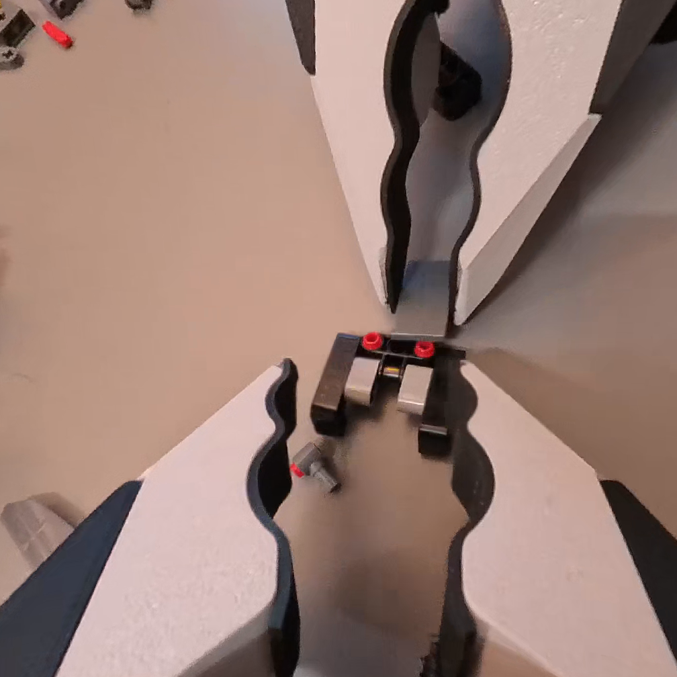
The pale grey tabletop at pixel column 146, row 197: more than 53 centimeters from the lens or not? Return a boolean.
false
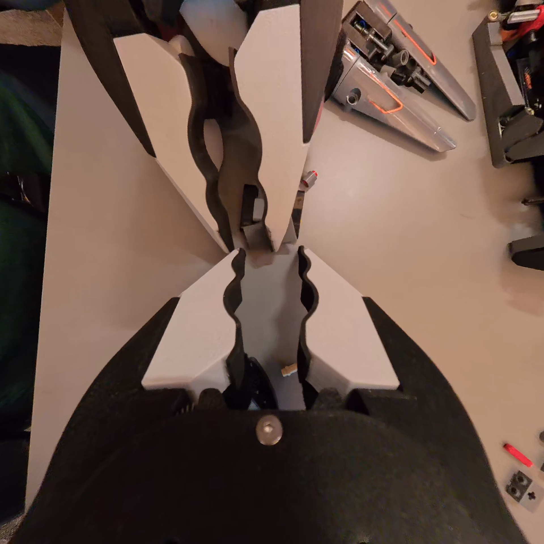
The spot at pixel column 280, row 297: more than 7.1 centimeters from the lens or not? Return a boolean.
true
